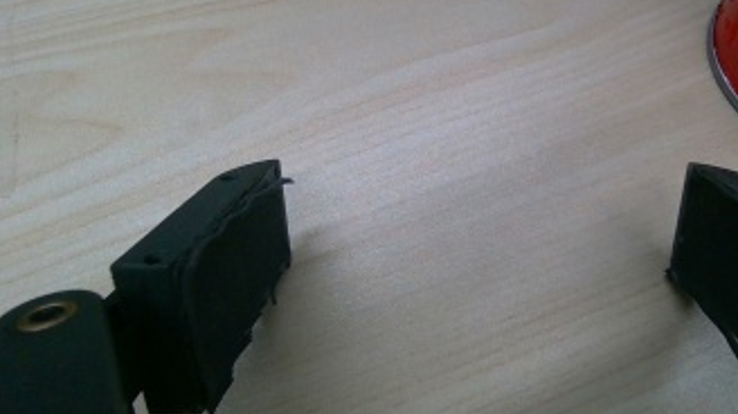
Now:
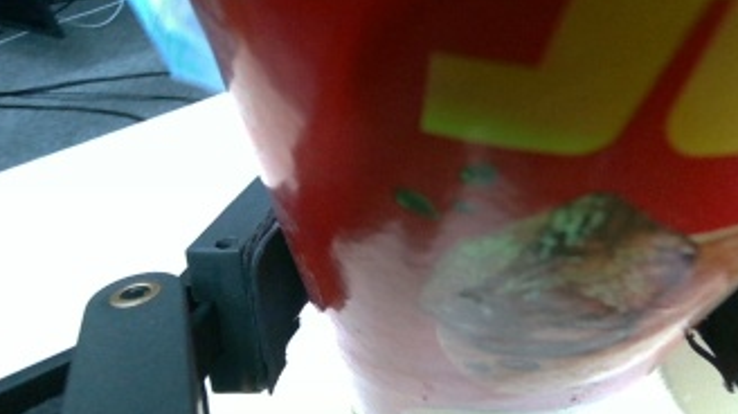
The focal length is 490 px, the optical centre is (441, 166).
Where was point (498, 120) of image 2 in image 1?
out of view
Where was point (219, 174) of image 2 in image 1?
out of view
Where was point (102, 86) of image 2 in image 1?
out of view
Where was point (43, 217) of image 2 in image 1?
out of view
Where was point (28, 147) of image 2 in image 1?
out of view
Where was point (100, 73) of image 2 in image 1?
out of view
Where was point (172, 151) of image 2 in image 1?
out of view
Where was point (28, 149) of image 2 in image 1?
out of view
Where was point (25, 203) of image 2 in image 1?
out of view
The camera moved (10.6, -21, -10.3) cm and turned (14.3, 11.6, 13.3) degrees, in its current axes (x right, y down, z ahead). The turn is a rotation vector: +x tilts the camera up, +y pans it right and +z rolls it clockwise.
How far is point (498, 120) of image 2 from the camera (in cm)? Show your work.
Same point in image 1: out of view, so can't triangulate
Depth by eye: about 3.8 cm
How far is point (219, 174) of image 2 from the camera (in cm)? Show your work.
Same point in image 1: out of view, so can't triangulate
Depth by eye: about 42.7 cm
